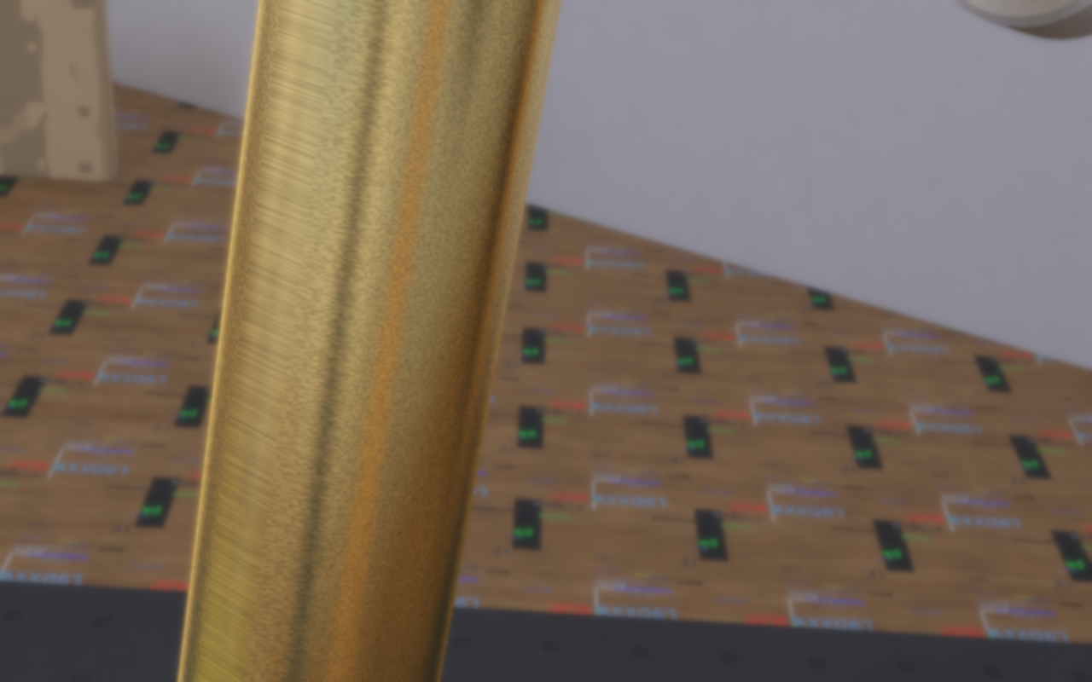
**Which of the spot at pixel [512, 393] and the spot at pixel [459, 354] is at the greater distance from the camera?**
The spot at pixel [512, 393].

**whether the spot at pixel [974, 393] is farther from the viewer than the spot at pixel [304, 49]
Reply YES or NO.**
YES.

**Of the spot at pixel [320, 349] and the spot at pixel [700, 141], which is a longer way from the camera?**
The spot at pixel [700, 141].

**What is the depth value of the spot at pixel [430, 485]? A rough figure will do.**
About 27 cm.

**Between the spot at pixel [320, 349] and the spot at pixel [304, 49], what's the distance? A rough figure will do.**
About 5 cm.

